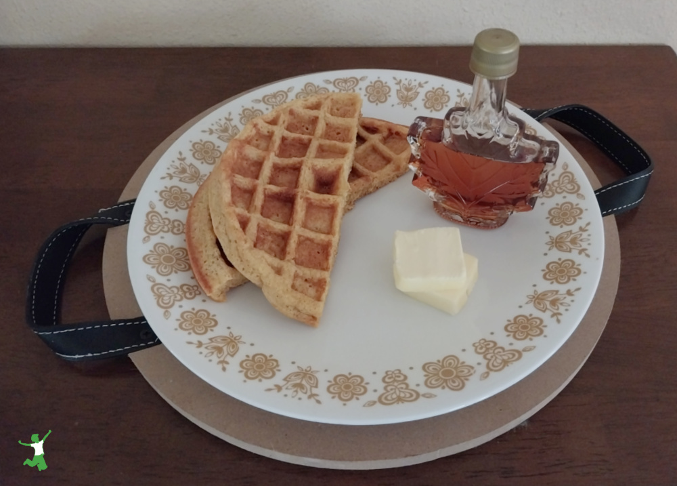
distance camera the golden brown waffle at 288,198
50.2 cm
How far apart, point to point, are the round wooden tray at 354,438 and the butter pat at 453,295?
9.3 cm
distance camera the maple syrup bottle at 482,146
49.3 cm
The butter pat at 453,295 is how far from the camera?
45.8 cm
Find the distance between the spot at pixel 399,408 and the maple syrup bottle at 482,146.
16.5 cm
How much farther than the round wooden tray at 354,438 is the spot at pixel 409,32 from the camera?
20.9 cm
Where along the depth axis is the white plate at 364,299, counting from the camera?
47.4 cm
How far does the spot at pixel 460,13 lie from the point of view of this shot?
61.9 cm
